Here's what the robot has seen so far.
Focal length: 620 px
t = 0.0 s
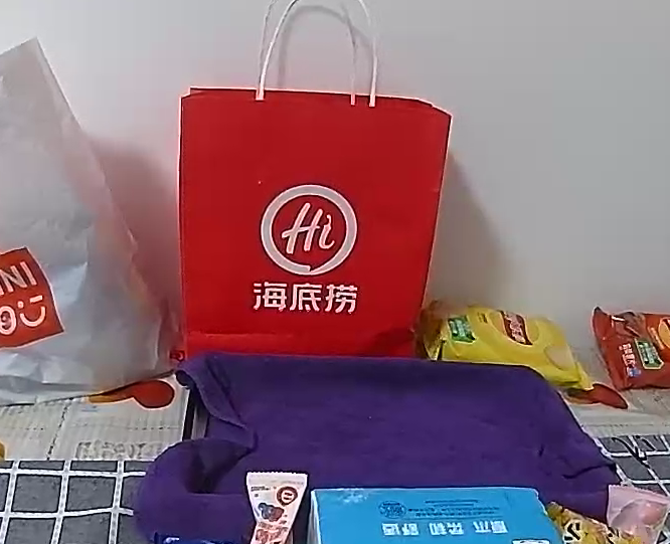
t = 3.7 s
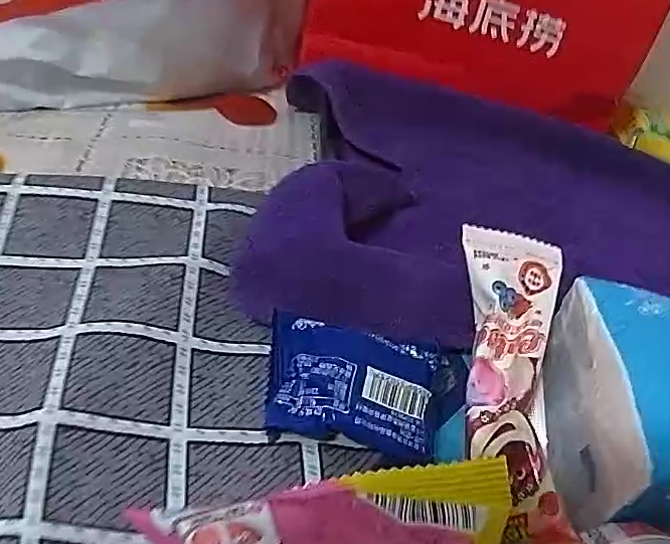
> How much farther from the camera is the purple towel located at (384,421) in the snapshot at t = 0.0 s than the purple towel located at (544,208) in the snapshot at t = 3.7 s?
180 mm
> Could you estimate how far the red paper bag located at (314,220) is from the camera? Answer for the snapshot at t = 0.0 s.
549 mm
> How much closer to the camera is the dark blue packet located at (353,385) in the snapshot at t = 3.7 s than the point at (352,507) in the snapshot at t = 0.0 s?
151 mm
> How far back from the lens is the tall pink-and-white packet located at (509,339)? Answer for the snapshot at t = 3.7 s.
200 mm
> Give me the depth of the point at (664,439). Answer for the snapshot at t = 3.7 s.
157 mm
